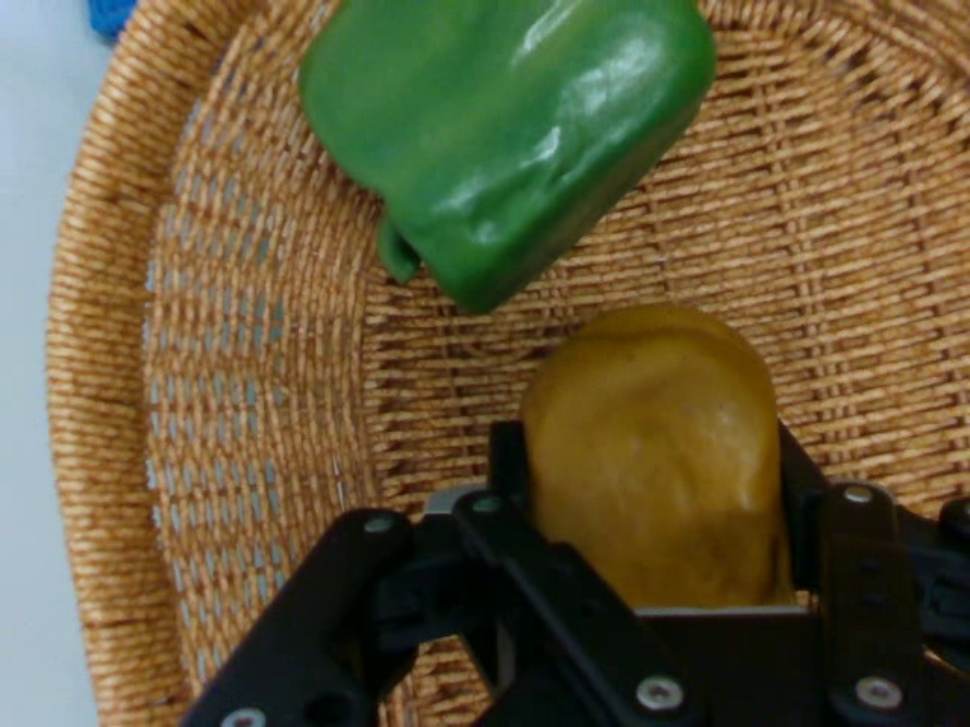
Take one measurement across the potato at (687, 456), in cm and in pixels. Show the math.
Physical size ≈ 4.5 cm
Edge pixels: (529, 471), (779, 448)
Size in the image = √((779 − 529)² + (471 − 448)²) = 251 px
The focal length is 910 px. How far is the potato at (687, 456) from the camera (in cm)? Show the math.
Distance = focal length × physical size ÷ size in the image = 910 × 4.5 ÷ 251 = 16.3 cm
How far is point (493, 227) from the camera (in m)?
0.185
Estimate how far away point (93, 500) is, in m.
0.202
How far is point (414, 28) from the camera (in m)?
0.182
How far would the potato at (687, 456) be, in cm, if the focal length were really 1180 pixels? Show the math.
Distance = focal length × physical size ÷ size in the image = 1180 × 4.5 ÷ 251 = 21.2 cm
